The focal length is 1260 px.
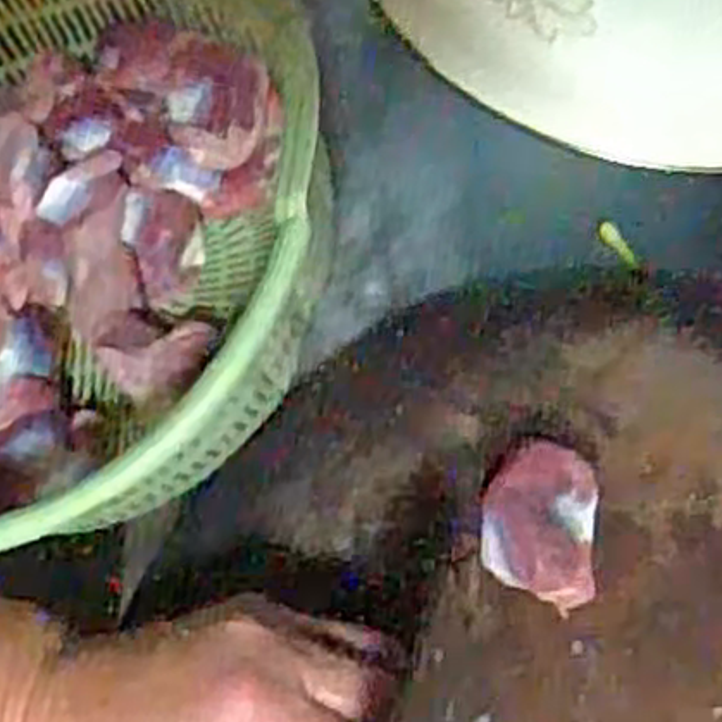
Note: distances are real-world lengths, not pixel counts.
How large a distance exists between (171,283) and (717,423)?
0.234m

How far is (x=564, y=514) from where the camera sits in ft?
1.503

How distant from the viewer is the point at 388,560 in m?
0.458

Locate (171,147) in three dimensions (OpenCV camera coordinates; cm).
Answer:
(-7.9, -9.0, 52.9)

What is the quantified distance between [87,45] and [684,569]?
1.109ft

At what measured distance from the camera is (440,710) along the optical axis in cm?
43.6

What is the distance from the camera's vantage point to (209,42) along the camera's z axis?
542mm

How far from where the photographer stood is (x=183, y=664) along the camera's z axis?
390 mm

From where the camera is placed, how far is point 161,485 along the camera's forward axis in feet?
1.503

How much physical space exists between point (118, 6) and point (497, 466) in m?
0.268

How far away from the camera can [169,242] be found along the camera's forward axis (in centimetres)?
54.0

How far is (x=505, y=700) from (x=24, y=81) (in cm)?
34.1

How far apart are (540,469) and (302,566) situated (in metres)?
0.092

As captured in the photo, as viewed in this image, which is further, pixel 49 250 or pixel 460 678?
pixel 49 250

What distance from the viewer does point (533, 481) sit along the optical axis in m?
0.462

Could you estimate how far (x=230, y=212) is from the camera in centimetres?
54.1

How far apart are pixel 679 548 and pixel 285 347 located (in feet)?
0.531

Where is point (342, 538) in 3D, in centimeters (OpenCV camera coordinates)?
(-0.6, 6.3, 46.6)

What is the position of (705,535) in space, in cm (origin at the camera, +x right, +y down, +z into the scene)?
(12.7, 6.4, 46.7)

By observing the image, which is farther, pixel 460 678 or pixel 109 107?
pixel 109 107
